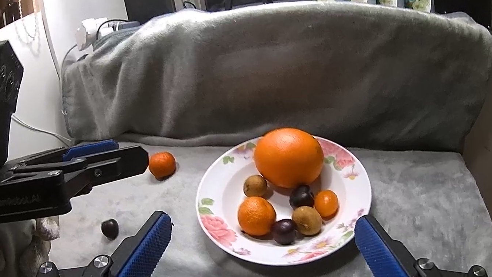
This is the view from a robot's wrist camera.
Operator: Held up at the same distance, which would hide a larger area of the wall behind it, the big orange @ (287, 155) or the dark purple fruit @ (283, 229)?
Robot: The big orange.
Operator: Photographed from the same distance, which would take up more pixels in the image, the dark purple fruit @ (283, 229) or the big orange @ (287, 155)?
Robot: The big orange.
